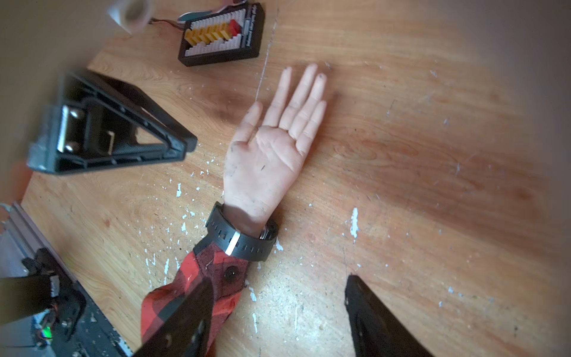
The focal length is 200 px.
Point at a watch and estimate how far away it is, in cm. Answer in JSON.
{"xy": [241, 246], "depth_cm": 18.8}
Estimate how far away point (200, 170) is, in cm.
30.1
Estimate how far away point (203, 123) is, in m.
0.314
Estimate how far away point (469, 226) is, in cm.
17.5
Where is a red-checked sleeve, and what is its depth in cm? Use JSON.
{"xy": [213, 264], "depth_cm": 19.3}
